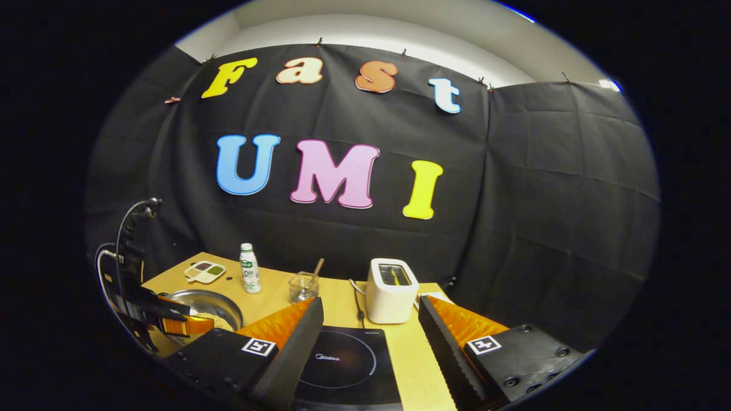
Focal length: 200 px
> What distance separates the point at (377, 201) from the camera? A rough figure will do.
Looks like 91 centimetres.
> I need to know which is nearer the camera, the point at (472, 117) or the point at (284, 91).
The closer one is the point at (284, 91).
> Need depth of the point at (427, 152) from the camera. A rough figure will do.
It's about 93 centimetres away.
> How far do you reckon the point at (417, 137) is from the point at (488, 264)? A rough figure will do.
85 centimetres
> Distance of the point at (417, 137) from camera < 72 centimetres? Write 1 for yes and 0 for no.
0
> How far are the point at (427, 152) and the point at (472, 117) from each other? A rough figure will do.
They're about 46 centimetres apart.
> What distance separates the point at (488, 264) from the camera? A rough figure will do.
Around 85 centimetres.
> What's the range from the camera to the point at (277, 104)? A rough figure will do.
80 centimetres, roughly.
